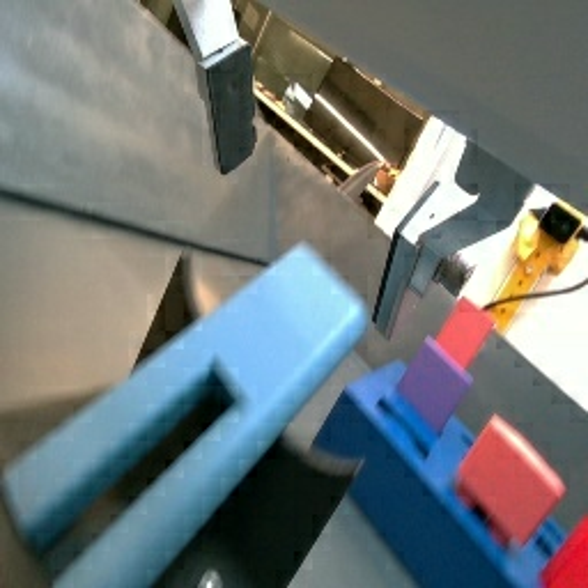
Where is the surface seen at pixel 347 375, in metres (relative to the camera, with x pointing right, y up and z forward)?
(0.082, -0.082, 0.483)

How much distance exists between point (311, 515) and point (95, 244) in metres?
0.258

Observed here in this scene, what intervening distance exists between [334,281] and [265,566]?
4.26 inches

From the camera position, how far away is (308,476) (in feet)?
0.501

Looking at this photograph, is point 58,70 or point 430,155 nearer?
point 58,70

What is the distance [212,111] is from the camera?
14.4 cm

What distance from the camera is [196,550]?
16.0 centimetres

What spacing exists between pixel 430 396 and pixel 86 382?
302 mm

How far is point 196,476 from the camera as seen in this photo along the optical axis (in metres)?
0.127

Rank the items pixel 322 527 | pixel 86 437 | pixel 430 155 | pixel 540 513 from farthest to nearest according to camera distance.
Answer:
pixel 430 155 > pixel 540 513 > pixel 322 527 > pixel 86 437

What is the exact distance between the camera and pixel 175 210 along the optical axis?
0.426 m

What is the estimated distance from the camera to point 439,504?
0.250 m

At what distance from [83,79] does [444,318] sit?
20.14 inches

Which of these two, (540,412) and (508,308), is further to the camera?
(508,308)

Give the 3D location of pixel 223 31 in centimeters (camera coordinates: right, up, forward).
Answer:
(-2.5, 7.8, 14.1)

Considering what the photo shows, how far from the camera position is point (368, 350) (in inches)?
22.16

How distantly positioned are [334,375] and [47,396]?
33.0 cm

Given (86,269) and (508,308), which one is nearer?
(86,269)

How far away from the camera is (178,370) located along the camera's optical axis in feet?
0.483

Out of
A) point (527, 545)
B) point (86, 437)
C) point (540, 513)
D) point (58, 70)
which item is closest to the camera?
point (86, 437)

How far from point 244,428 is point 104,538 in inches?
2.09

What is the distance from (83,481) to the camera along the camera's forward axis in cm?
12.1

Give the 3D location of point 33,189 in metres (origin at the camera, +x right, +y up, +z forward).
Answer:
(-0.205, 0.063, 0.286)
